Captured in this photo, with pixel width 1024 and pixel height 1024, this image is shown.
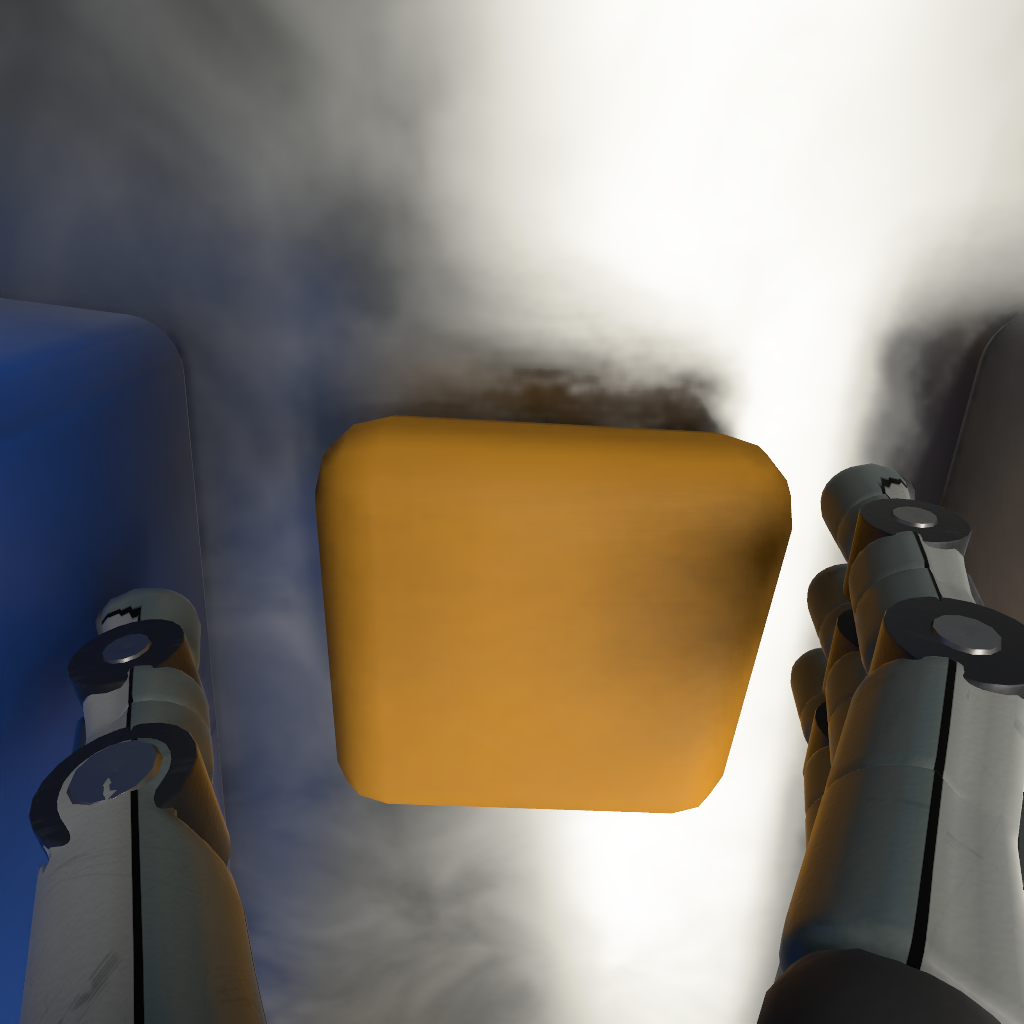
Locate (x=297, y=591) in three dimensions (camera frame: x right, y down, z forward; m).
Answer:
(-0.056, 0.021, 0.170)

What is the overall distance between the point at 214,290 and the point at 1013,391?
166 millimetres

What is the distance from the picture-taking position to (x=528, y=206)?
0.425 ft

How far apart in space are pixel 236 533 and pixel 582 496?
92 mm

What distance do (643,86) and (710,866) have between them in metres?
0.23

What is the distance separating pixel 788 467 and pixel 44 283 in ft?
0.56

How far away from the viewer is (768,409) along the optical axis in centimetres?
14.8

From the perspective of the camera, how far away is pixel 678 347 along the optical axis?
0.14 metres

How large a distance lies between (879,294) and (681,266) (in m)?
0.04

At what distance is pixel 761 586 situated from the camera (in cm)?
13.0

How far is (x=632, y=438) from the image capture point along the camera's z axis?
0.426 ft

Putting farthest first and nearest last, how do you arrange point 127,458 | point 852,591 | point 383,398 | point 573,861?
point 573,861 → point 383,398 → point 127,458 → point 852,591

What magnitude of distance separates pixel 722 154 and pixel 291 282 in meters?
0.09

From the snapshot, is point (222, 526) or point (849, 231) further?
point (222, 526)

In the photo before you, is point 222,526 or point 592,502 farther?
point 222,526

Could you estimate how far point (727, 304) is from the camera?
0.453 ft

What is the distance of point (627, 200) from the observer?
0.13 m

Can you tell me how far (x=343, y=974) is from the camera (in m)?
0.25

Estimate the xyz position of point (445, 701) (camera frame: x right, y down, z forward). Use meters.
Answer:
(-0.015, 0.041, 0.141)

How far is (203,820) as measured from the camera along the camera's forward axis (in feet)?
0.26

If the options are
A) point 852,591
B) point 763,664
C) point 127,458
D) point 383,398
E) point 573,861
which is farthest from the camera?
point 573,861

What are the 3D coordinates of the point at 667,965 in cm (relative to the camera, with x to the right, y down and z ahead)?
(5.9, 17.2, 24.5)

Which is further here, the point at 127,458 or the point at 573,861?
the point at 573,861
